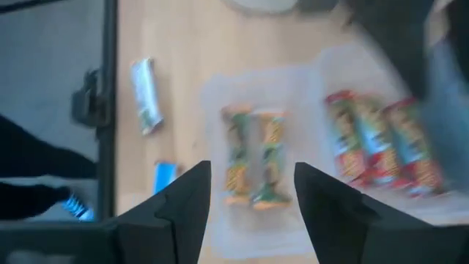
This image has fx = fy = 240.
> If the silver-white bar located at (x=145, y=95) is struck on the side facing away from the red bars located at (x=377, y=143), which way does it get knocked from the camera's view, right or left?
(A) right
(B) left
(A) right
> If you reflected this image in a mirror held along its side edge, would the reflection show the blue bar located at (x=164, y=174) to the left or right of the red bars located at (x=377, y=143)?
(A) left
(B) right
(B) right
